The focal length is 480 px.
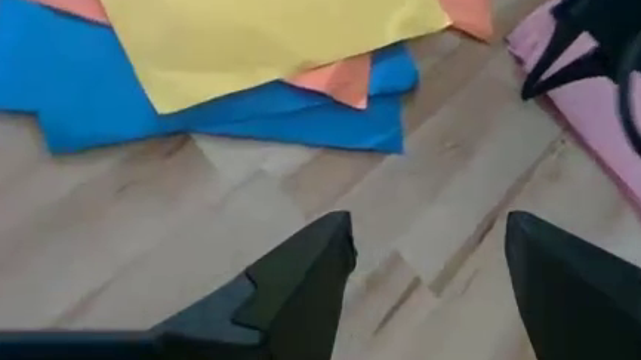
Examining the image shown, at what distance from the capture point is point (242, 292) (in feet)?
0.23

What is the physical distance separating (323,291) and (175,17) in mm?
244

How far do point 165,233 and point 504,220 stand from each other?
9.04 inches

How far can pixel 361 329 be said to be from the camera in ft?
0.91

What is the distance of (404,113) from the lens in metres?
0.34

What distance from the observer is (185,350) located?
0.04 m

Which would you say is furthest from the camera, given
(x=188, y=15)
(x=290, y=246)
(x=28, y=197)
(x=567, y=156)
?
(x=567, y=156)

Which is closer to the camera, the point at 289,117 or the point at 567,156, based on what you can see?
the point at 289,117

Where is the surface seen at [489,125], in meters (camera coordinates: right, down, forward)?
(0.134, -0.043, 0.364)

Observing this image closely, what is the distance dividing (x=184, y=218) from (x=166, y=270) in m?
0.03

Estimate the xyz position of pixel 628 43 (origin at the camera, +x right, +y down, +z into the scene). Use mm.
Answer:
(191, -84, 271)

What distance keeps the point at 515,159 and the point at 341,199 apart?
0.16 meters

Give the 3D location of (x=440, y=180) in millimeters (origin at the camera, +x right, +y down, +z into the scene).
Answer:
(85, 0, 330)

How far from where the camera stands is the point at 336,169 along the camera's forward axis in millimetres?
301

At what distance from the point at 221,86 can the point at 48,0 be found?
9.5 cm

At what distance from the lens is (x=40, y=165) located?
0.24 m

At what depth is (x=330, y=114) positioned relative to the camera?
30.8 cm

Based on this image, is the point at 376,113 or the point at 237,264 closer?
the point at 237,264

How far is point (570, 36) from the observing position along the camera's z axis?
334 millimetres

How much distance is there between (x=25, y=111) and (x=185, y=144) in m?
0.07

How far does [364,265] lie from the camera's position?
288 millimetres

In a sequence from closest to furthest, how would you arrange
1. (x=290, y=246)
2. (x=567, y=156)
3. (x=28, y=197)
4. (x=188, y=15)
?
1. (x=290, y=246)
2. (x=28, y=197)
3. (x=188, y=15)
4. (x=567, y=156)

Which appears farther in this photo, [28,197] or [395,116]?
[395,116]
